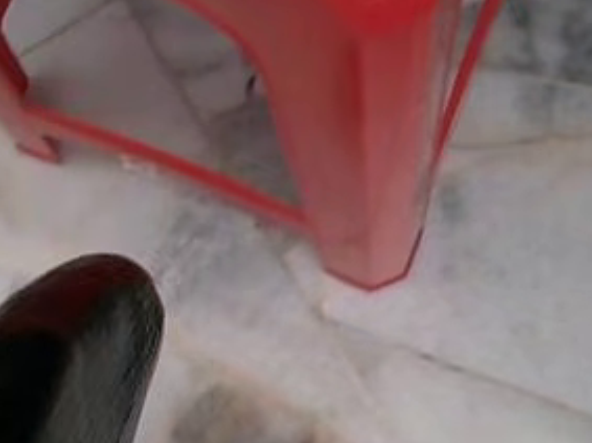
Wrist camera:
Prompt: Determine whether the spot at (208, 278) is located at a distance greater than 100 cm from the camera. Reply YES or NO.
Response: NO

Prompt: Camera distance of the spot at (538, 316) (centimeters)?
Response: 64.1

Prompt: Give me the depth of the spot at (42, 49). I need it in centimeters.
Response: 69.7

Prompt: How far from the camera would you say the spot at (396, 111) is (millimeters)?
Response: 304

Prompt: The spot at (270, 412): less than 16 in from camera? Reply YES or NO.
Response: NO

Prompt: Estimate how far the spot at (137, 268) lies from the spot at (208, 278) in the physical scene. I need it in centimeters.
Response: 56.3

